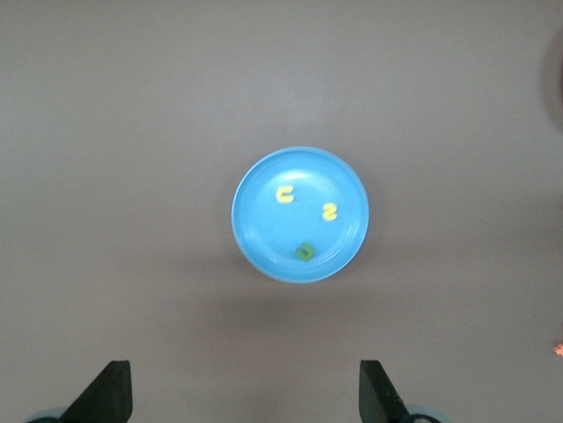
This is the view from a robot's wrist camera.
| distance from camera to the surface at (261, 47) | 0.56 meters. |
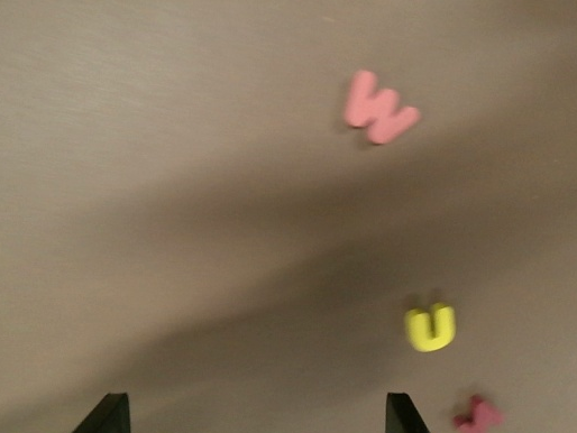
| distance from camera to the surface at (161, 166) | 0.20 meters. |
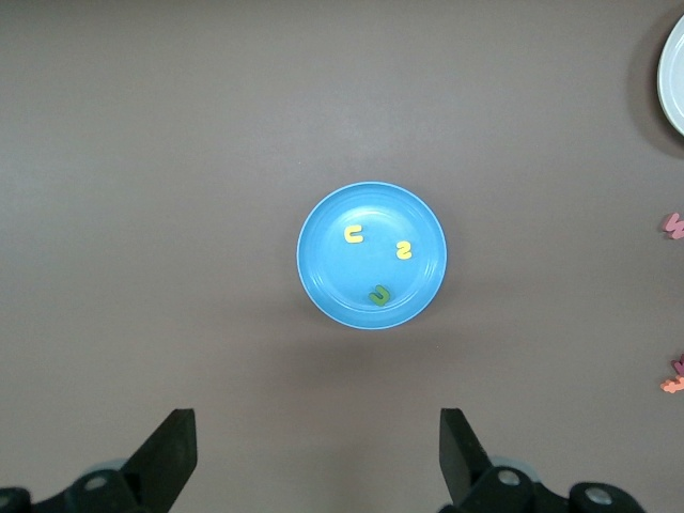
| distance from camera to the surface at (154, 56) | 0.55 meters. |
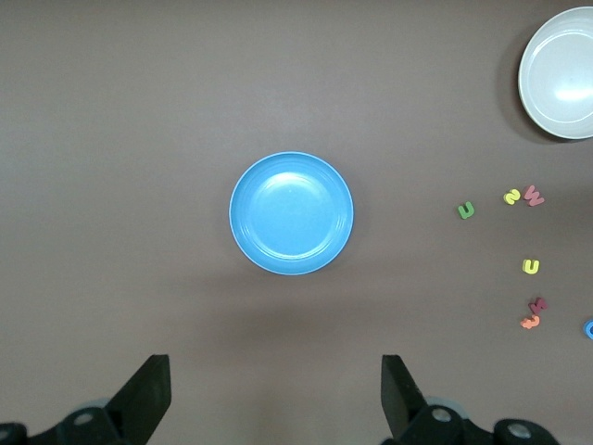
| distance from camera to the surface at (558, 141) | 0.59 meters. |
